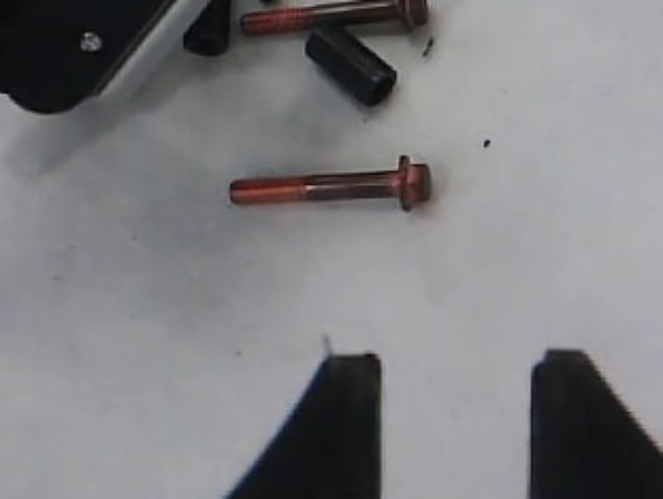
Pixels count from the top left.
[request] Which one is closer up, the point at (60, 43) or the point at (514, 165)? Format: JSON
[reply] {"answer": "point at (60, 43)"}
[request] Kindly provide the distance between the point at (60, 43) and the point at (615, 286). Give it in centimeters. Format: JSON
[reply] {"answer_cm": 20.1}
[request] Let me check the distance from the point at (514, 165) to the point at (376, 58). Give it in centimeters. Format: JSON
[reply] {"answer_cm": 6.6}
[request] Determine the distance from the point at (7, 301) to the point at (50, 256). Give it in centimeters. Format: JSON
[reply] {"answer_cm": 2.1}
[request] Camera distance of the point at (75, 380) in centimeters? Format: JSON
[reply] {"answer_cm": 38.9}
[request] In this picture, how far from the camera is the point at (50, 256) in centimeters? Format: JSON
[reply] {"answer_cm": 40.3}
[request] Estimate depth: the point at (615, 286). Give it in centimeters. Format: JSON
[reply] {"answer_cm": 36.3}
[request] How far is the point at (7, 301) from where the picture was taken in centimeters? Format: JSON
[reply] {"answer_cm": 40.1}
